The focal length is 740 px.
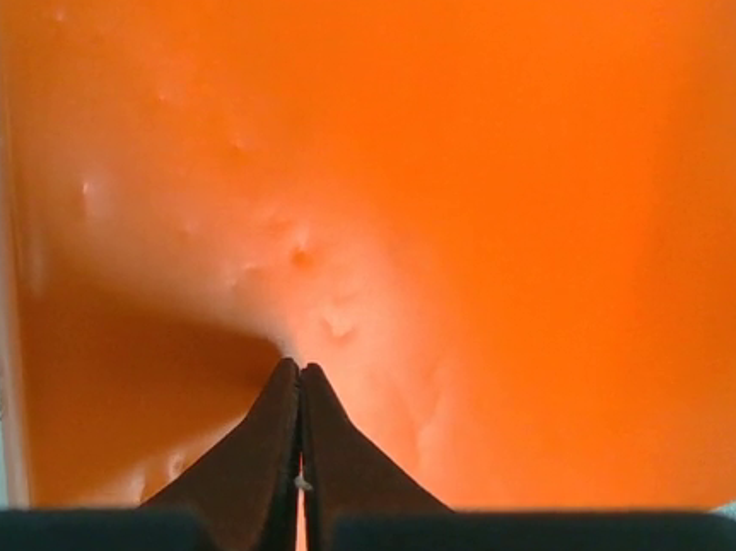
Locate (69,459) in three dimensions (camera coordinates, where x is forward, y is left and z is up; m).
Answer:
(0.129, 0.054, -0.033)

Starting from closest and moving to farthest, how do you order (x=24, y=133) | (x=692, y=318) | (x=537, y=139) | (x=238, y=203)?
(x=24, y=133)
(x=238, y=203)
(x=537, y=139)
(x=692, y=318)

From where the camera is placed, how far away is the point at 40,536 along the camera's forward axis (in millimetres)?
32

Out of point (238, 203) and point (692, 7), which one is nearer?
point (238, 203)

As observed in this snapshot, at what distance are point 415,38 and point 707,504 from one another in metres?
0.184

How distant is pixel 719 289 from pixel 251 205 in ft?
0.499

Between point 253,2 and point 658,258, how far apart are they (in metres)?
0.132

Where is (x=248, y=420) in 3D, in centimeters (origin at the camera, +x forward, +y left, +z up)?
(11.0, 1.8, -2.2)

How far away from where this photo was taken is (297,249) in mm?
146

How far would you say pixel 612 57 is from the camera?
0.599 ft

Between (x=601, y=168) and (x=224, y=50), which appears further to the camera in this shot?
(x=601, y=168)

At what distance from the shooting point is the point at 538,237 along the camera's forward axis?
0.181 metres

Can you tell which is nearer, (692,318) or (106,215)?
(106,215)

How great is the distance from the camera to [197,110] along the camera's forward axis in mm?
129

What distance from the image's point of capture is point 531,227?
0.587 feet

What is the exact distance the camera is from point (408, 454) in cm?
17.1

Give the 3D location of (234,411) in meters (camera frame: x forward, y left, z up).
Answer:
(0.145, 0.027, -0.027)

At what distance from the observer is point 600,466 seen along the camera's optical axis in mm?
210

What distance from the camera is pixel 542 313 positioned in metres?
0.186

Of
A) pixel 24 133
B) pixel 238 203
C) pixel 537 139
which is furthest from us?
pixel 537 139

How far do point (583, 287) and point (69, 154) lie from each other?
130 mm

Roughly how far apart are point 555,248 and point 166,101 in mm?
103

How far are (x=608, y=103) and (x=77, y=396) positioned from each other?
0.461 feet
